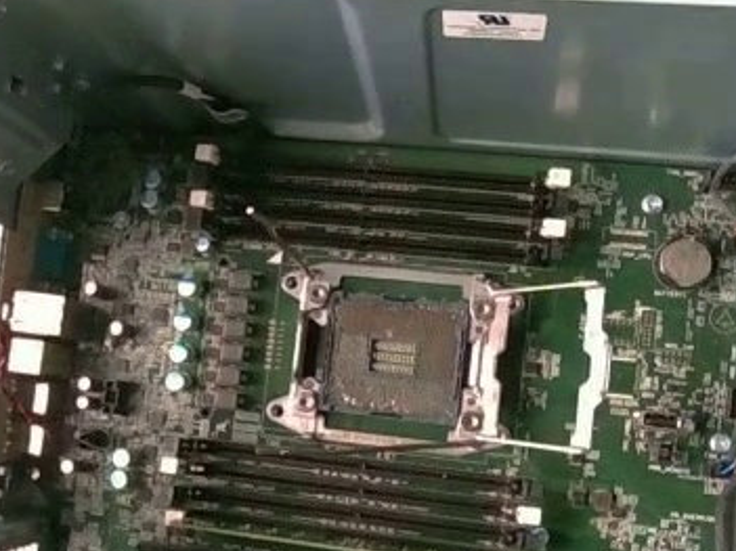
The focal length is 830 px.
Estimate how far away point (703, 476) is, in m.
0.341
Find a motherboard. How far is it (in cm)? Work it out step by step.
Position in the image: (363, 365)
Opposite edges: (35, 466), (712, 517)
Span in the image = √((712 − 35)² + (517 − 466)²) = 679 px
Real span ≈ 29.5 cm
Distance = focal length × real span / span in the image = 830 × 29.5 / 679 = 36.1 cm
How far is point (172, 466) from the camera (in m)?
0.352
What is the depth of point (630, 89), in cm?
28.5
